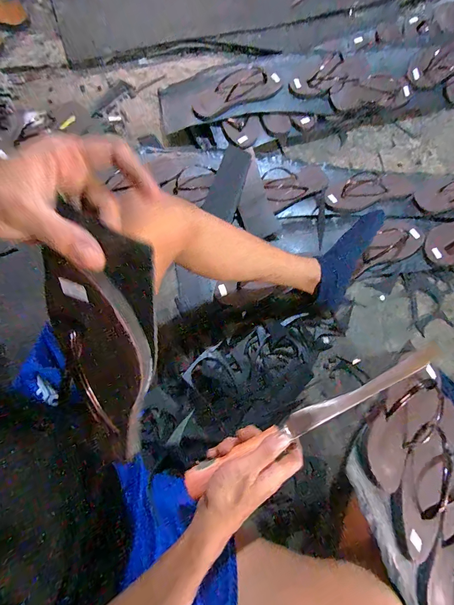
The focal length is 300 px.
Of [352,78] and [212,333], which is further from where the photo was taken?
[352,78]

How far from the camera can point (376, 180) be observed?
2.447 feet

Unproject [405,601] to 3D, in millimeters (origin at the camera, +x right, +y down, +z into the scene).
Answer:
(197, 332, 332)

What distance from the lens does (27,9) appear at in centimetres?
82.3

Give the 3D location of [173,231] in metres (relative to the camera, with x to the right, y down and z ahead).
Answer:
(-0.073, -0.097, 0.407)

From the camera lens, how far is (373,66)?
31.70 inches

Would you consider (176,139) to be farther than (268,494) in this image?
Yes

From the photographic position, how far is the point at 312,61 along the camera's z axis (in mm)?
784

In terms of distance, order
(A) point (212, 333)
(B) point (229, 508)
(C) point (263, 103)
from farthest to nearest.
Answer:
(C) point (263, 103)
(A) point (212, 333)
(B) point (229, 508)

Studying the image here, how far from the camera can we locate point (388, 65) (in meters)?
0.815

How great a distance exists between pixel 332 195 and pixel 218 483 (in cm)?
66.3

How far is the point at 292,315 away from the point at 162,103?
66.8 cm

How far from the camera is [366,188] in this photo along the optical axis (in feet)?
2.391

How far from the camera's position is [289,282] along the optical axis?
57.6 cm

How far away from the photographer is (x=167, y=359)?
59.0cm

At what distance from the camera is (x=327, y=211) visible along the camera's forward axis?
0.716 metres

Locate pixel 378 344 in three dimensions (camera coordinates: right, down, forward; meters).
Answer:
(0.315, 0.087, 0.621)

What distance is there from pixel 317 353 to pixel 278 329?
3.62 inches

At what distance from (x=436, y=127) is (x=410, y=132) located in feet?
0.233

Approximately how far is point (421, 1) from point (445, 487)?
1.392m

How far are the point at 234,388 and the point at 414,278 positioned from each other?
0.469m

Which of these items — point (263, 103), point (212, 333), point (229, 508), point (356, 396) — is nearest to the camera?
point (229, 508)

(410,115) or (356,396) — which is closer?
(356,396)
